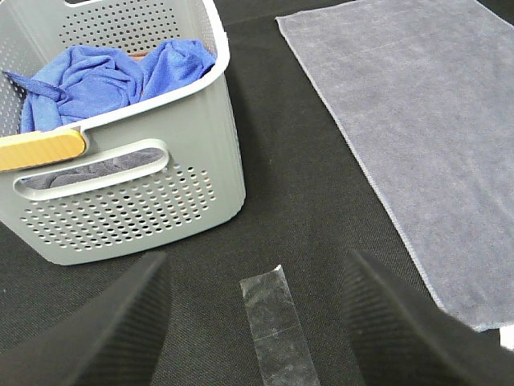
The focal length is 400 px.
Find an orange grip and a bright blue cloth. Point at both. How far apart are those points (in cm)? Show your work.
Orange grip: pixel (40, 148), depth ≈ 28.0 cm
Bright blue cloth: pixel (105, 76), depth ≈ 53.1 cm
Offset in the image plane ≈ 12.2 cm
Depth offset = 53.1 − 28.0 = 25.1 cm
Distance = √(offset in the image plane² + depth offset²) = √(12.2² + 25.1²) = 27.9 cm
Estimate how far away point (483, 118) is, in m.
0.49
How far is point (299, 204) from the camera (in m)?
0.44
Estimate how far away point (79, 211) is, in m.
0.35
